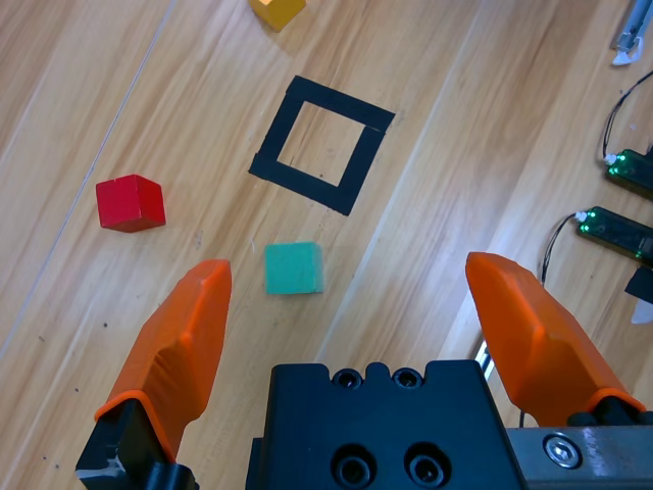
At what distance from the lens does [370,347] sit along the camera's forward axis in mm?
341

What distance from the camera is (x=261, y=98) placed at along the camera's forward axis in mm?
379

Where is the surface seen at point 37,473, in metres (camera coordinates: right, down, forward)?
(-0.272, 0.212, 0.375)

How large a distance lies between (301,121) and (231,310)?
0.18 meters

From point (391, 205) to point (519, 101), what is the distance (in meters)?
0.14

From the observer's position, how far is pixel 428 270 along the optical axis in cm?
34.0

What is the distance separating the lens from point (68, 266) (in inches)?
15.45

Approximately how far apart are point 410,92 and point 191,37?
8.87 inches

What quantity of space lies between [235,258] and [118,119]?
19.0cm

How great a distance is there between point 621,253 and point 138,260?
0.42 meters

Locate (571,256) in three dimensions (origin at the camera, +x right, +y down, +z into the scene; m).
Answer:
(0.200, 0.007, 0.324)

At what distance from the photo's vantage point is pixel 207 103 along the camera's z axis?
0.39 m

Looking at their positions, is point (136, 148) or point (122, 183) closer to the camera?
point (122, 183)

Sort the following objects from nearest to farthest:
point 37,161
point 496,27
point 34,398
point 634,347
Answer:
point 634,347, point 496,27, point 34,398, point 37,161

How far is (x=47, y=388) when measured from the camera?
382 mm

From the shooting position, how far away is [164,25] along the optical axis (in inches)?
15.88

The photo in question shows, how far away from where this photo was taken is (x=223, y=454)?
0.35 meters

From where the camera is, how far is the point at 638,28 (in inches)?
12.61

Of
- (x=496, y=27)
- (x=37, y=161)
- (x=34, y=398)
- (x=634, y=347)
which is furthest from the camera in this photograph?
(x=37, y=161)

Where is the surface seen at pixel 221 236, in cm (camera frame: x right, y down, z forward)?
(-9.6, -1.1, 37.1)

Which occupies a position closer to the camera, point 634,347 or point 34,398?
point 634,347

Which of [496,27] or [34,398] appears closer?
[496,27]

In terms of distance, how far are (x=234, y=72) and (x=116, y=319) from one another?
26.1 cm
